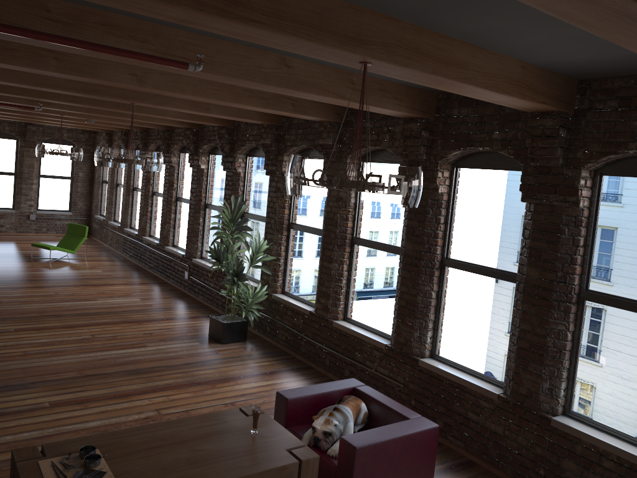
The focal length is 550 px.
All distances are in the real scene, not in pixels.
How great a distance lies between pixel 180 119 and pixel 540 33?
20.9ft

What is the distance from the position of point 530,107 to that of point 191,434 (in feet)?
11.4

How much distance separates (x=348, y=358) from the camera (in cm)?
651

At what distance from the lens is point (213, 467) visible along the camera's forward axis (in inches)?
137

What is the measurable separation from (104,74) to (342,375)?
13.9 ft

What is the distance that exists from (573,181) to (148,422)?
430 centimetres

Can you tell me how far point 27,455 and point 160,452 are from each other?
79cm

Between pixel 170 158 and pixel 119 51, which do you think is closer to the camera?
pixel 119 51

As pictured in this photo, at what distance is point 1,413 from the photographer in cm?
506

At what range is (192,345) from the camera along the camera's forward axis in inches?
295

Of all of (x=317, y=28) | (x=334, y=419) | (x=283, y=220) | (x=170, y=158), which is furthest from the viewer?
(x=170, y=158)

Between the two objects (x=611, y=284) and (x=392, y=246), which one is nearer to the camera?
(x=611, y=284)

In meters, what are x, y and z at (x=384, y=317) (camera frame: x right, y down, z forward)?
(0.76, 1.20, 6.32)

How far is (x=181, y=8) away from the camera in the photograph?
2462 millimetres

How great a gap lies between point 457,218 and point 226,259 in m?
3.75

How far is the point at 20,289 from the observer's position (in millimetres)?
9580

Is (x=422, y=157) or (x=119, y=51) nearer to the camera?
(x=119, y=51)

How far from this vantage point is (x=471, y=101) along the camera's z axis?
517 cm

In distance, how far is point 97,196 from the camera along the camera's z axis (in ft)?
53.7

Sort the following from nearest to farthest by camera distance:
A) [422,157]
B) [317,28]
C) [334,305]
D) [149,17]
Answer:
[317,28]
[149,17]
[422,157]
[334,305]

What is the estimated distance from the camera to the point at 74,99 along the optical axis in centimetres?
764

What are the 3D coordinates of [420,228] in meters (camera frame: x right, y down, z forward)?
(1.06, 0.16, 5.70)

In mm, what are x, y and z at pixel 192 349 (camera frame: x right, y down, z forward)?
(-1676, 1808, 7331)
